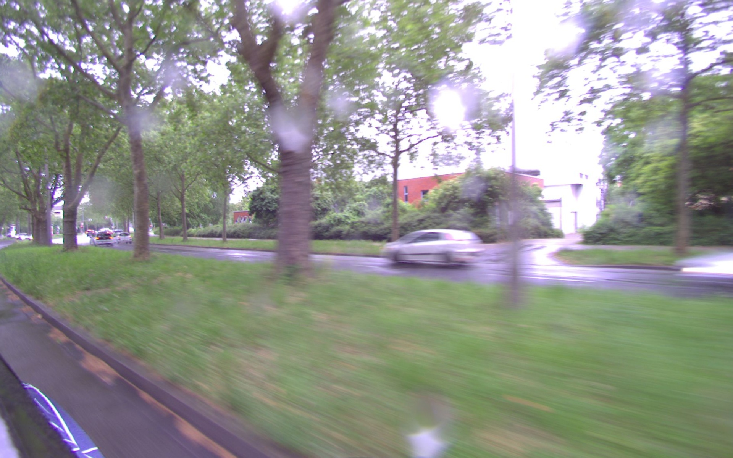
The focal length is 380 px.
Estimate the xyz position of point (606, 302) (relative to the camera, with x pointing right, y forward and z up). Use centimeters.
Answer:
(428, 664, -126)

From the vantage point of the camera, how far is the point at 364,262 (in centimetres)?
2095

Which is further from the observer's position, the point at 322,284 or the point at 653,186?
the point at 653,186

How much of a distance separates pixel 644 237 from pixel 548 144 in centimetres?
728

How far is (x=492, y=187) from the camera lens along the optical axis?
27.0 metres

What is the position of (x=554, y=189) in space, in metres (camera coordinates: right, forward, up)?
(24.38, 48.05, 4.70)

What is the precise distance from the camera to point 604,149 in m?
31.5

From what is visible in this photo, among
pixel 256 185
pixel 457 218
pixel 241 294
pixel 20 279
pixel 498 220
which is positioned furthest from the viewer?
pixel 256 185

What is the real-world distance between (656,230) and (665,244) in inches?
77.9

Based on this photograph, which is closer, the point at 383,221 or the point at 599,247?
the point at 599,247

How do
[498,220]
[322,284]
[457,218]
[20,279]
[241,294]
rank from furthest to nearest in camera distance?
[457,218] → [498,220] → [20,279] → [322,284] → [241,294]

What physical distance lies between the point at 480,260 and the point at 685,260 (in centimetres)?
696

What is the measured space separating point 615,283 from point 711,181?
14.3m

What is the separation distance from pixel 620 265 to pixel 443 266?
20.9 feet

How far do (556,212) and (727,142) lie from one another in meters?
28.3

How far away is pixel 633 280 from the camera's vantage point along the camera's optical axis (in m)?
13.4

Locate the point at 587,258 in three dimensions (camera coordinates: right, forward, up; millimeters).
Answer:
(9498, 15953, -1271)

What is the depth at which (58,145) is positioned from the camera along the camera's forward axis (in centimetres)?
2083

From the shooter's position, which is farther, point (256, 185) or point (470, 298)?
point (256, 185)

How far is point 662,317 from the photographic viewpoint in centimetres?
509

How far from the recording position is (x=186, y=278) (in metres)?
11.6

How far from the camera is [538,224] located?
3062cm

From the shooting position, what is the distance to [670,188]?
63.4 feet
